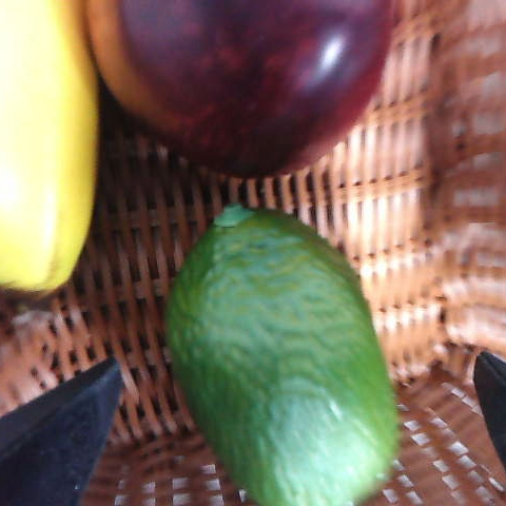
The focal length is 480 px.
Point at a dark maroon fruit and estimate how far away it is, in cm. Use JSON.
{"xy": [245, 74], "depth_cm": 9.1}
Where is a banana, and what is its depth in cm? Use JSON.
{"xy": [23, 138], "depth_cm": 10.3}
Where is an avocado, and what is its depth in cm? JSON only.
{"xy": [283, 364], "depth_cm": 10.3}
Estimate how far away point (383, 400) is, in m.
0.11
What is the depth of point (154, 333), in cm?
15.4
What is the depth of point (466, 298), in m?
0.16
